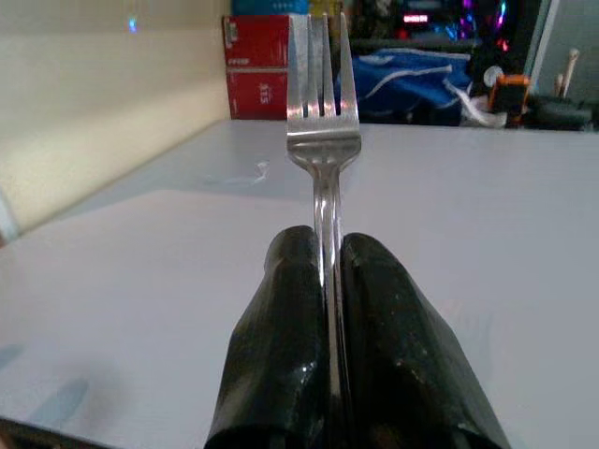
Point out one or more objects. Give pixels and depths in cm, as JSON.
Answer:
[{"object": "silver fork", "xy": [323, 104], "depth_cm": 12.9}]

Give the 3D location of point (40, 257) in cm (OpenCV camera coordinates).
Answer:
(-23.9, 3.4, 35.0)

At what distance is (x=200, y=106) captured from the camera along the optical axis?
77.7cm

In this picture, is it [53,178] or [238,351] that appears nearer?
[238,351]

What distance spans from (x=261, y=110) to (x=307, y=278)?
0.831 m

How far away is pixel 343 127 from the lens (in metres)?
0.123

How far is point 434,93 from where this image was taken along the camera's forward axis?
0.791 m

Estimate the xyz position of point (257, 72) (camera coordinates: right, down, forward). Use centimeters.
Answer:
(-9.0, -32.2, 82.6)

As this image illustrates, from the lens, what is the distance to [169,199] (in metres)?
0.453

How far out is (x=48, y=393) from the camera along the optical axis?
0.706 ft

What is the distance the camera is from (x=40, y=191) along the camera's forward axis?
0.440m

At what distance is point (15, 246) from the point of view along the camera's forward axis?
36.8 cm

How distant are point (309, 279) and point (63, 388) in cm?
21.9

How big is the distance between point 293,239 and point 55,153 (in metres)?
0.473

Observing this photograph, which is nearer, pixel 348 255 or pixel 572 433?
pixel 348 255

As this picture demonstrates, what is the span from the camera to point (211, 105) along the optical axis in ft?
2.650

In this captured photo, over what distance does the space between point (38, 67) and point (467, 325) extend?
500mm

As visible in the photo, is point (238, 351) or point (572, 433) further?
point (572, 433)
